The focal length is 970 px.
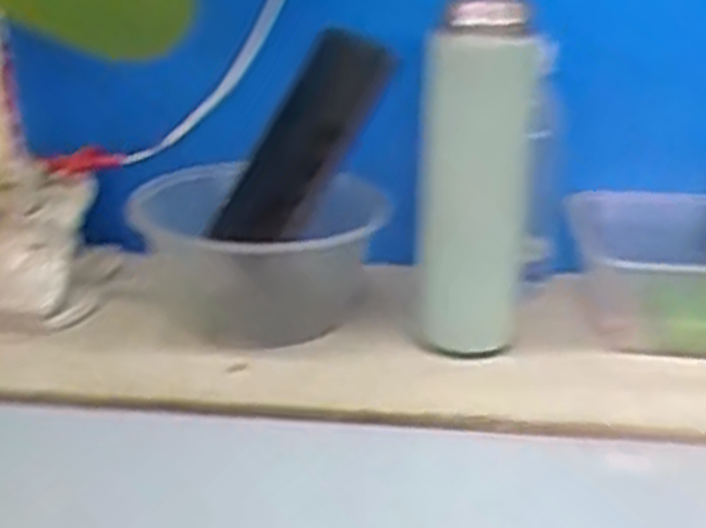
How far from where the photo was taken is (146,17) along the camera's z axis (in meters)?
0.82

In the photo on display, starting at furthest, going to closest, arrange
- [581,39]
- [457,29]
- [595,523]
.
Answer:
[581,39], [595,523], [457,29]

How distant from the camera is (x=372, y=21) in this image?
0.70 meters

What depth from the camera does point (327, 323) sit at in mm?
637

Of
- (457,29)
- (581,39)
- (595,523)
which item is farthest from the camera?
(581,39)

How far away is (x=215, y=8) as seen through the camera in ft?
2.89

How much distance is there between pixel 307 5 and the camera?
0.64 metres

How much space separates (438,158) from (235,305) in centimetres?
16.2

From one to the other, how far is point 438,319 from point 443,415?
67 millimetres

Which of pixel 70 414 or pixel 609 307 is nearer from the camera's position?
pixel 70 414

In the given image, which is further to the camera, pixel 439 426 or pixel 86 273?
pixel 86 273

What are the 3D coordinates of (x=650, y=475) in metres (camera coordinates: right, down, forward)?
(0.182, 0.129, 0.595)

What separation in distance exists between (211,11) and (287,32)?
25.1 centimetres

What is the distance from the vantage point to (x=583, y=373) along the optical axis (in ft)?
1.99

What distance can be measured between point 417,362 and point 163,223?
0.19 metres

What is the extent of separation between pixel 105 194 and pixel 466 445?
0.918ft

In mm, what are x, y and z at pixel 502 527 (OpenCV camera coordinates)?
(91, 161, 593)

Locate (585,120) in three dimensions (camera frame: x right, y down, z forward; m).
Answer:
(0.166, -0.103, 0.697)

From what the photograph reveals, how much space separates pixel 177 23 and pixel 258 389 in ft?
1.44

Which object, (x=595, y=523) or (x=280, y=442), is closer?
(x=280, y=442)

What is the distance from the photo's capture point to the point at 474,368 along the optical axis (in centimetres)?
59.9

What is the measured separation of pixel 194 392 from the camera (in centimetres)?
57.6

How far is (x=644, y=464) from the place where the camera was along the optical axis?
592 millimetres
